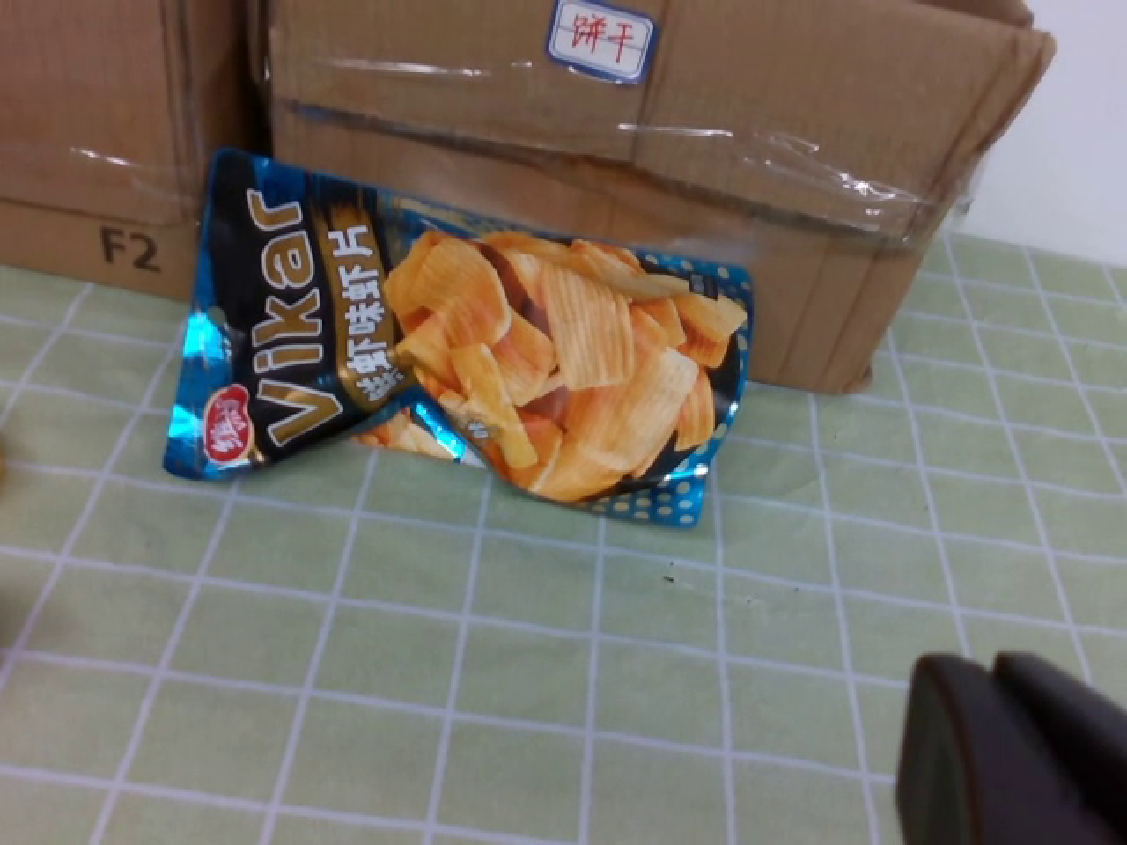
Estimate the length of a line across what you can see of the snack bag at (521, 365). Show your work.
Real size ≈ 21.8 cm
Edges: (192, 311), (738, 402)
Apparent size = √((738 − 192)² + (402 − 311)²) = 554 px
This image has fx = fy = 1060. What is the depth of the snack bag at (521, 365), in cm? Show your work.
Distance = focal length × real size ÷ apparent size = 1060 × 21.8 ÷ 554 = 41.7 cm
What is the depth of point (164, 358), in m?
0.46
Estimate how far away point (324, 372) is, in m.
0.40
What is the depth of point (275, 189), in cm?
44.5
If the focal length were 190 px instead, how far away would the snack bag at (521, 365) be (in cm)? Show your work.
Distance = focal length × real size ÷ apparent size = 190 × 21.8 ÷ 554 = 7.5 cm
